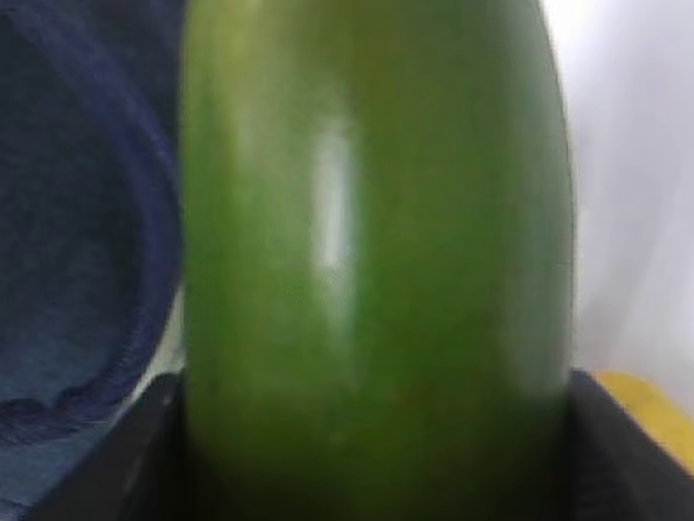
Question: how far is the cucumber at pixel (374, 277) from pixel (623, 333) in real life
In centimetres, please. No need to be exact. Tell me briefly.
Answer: The distance of pixel (623, 333) from the cucumber at pixel (374, 277) is about 25 cm.

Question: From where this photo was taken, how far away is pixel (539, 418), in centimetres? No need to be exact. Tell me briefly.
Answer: From where the picture was taken, pixel (539, 418) is about 9 cm away.

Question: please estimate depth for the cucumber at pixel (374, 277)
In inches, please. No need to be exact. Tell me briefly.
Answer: Seen from the camera, the cucumber at pixel (374, 277) lies at a depth of 3 in.

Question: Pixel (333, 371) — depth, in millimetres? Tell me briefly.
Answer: Seen from the camera, pixel (333, 371) lies at a depth of 83 mm.

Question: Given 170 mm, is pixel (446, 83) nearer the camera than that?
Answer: yes

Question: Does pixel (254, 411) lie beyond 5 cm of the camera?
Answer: yes

